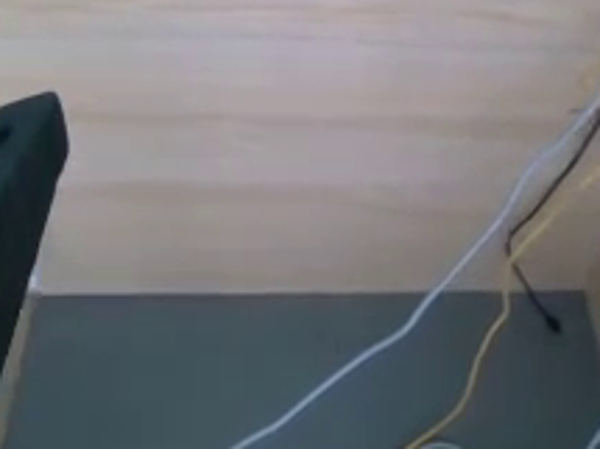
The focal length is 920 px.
The spot at pixel [528, 428] and the spot at pixel [160, 68] differ in depth, and the closer of them is the spot at pixel [160, 68].
The spot at pixel [383, 244] and the spot at pixel [316, 90] differ in depth, and the closer of them is the spot at pixel [316, 90].
A straight line from the spot at pixel [528, 428] to the spot at pixel [358, 168] would be 373 mm long.
From where the picture was taken, the spot at pixel [143, 185] is about 1076 mm away.
Taking depth into account, the spot at pixel [316, 90] and the spot at pixel [143, 185] are 237 mm apart.
In camera coordinates, the spot at pixel [291, 249] has a depth of 1170 mm.
The estimated distance from the spot at pixel [160, 68] to the spot at pixel [291, 249] is 318 mm.
